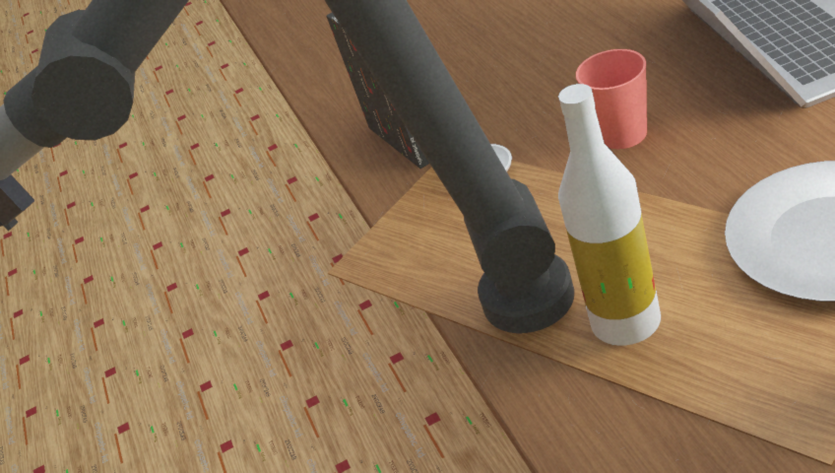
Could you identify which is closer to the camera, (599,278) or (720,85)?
(599,278)

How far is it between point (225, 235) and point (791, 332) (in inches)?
81.06

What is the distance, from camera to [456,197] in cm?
106.7

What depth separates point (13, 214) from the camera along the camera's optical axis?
0.961 meters

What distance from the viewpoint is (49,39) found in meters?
0.892

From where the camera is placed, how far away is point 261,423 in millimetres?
2325

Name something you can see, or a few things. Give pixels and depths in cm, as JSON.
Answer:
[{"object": "bottle", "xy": [606, 230], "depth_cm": 100.4}]

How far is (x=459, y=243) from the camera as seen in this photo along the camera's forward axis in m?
1.308

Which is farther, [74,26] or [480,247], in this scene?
[480,247]

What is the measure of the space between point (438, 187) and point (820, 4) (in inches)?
23.56

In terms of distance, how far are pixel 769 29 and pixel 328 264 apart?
4.818ft

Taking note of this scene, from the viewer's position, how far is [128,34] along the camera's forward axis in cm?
86.6

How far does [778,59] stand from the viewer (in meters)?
1.390

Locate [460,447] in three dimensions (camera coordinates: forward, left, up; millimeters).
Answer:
(2117, -87, -430)

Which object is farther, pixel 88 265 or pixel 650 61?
pixel 88 265

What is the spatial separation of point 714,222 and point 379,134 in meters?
0.536

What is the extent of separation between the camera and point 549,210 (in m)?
1.307

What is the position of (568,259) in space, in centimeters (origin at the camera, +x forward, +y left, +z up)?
(123.1, -17.9, -2.7)
